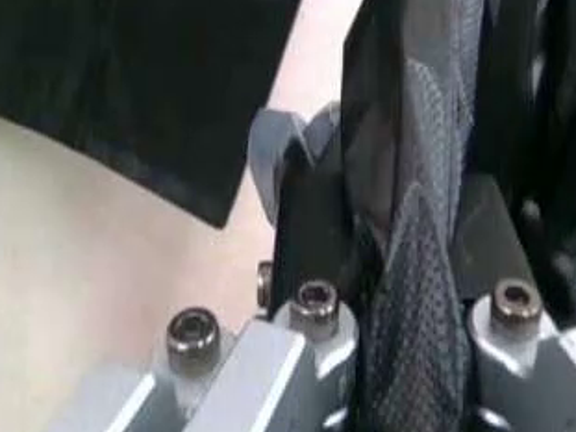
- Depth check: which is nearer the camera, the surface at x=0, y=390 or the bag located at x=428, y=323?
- the bag located at x=428, y=323
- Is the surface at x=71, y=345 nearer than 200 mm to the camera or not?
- no
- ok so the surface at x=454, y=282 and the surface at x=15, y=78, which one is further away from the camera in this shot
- the surface at x=15, y=78
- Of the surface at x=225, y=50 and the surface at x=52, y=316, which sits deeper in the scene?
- the surface at x=52, y=316
